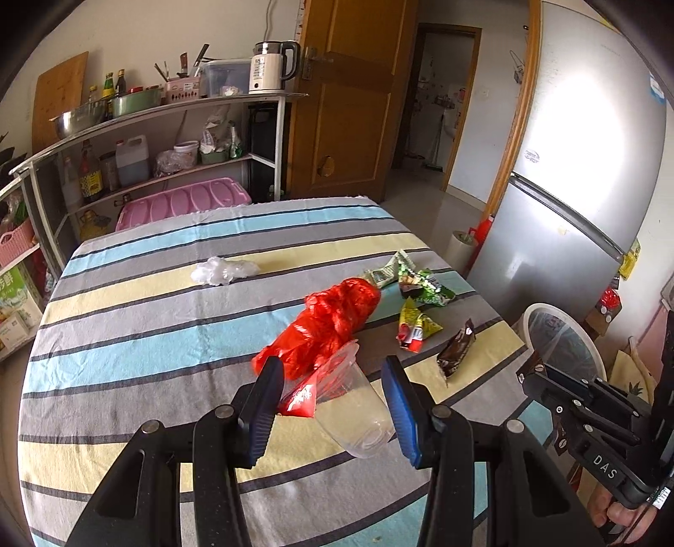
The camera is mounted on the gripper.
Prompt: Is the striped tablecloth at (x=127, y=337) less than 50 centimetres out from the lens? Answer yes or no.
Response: yes

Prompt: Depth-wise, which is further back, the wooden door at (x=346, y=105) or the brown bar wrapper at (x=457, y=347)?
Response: the wooden door

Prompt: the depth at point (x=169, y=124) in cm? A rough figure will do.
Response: 87 centimetres

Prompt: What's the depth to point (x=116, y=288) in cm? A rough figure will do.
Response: 24 centimetres

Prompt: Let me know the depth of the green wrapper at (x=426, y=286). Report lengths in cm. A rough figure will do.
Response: 24 centimetres

